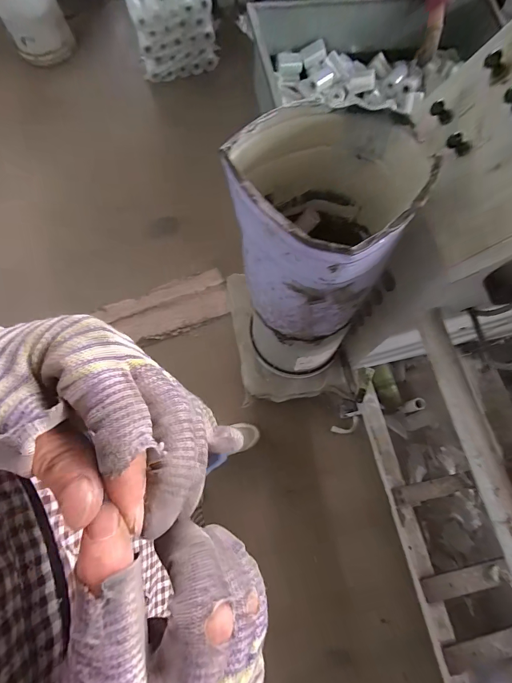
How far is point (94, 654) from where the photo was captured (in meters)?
0.106

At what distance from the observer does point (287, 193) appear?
0.684 metres

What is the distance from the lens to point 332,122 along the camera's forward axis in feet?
1.786

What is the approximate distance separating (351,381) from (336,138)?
32.59 inches

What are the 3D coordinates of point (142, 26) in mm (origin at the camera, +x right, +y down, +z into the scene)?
(-525, -1459, 1530)

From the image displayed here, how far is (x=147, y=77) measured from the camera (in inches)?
74.47

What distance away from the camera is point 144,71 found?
1.845m

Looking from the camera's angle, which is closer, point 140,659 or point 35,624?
point 140,659

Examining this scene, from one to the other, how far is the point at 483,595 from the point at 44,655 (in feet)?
4.724

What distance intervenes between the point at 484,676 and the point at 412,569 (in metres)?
0.311

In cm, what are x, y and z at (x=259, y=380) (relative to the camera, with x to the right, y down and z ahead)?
(1.3, 13.6, 116.5)

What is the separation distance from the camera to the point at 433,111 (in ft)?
1.781

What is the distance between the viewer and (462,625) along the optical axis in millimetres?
1050

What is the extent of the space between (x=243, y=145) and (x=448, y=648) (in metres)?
1.389

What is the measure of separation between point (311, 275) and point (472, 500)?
1.163 metres

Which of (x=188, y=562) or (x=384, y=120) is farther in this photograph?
(x=384, y=120)

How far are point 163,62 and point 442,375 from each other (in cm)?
211.6

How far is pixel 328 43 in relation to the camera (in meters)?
1.532

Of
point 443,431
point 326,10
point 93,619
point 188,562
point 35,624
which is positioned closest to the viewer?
point 93,619

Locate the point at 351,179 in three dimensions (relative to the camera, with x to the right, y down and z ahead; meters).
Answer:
(0.191, -0.324, 0.660)

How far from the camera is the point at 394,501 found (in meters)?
1.046

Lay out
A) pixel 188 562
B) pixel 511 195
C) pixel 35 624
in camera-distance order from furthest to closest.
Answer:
pixel 511 195, pixel 35 624, pixel 188 562

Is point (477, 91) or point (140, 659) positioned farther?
point (477, 91)
